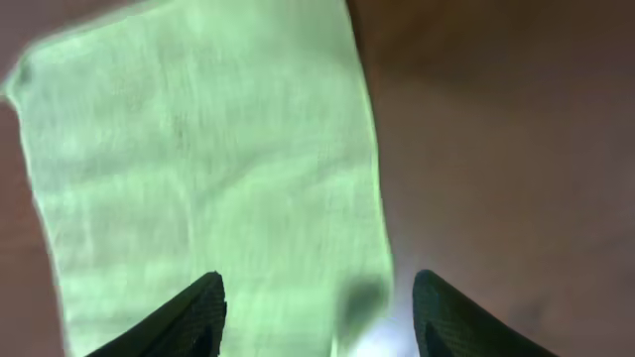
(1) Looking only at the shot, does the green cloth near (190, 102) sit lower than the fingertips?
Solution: no
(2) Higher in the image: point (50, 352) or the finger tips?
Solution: the finger tips
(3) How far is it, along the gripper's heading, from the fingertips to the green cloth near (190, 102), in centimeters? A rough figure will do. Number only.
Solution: 18
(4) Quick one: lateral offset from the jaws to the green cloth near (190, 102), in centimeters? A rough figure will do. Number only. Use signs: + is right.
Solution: -10
